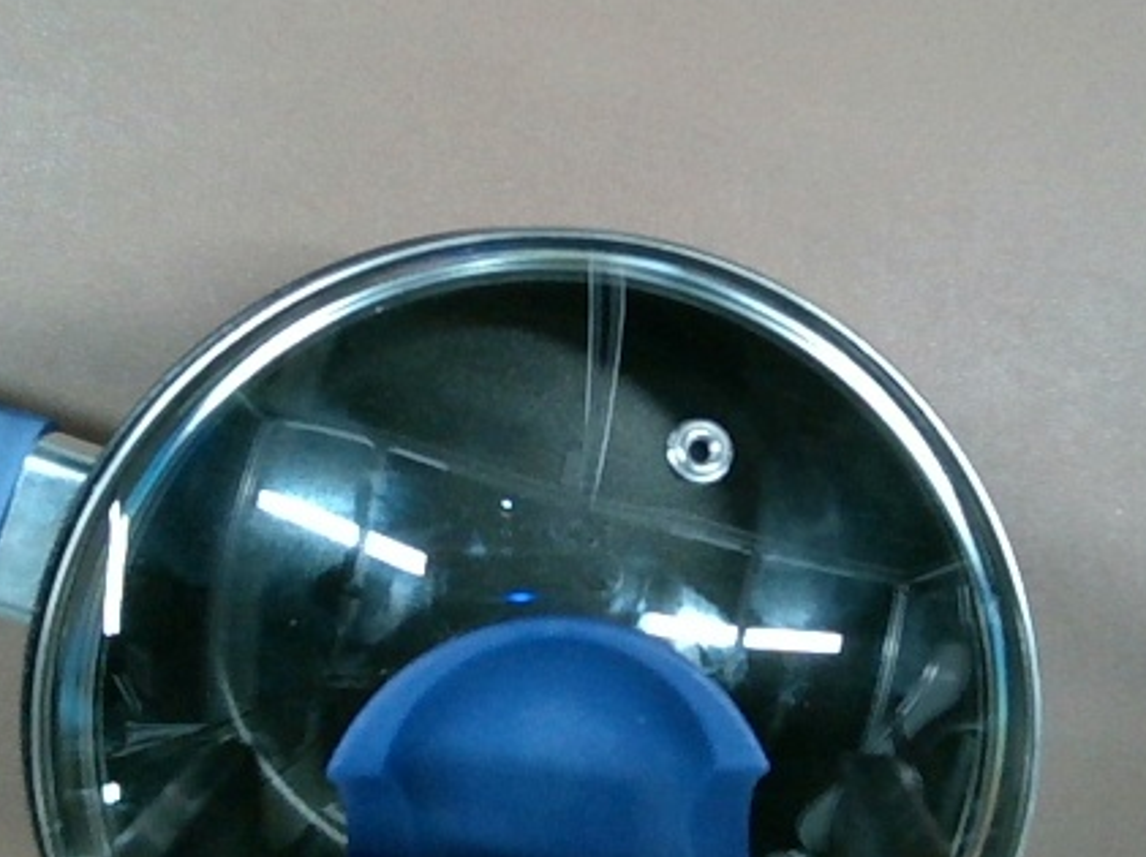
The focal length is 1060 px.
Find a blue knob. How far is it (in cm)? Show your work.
Location: (545, 782)
Edge pixels: (349, 839), (747, 839)
Size in the image = 747 - 349 = 398 px
Real size ≈ 5.3 cm
Depth = focal length × real size / size in the image = 1060 × 5.3 / 398 = 14.1 cm
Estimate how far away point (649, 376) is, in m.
0.186
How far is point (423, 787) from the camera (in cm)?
14.0
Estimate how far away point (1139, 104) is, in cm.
27.9
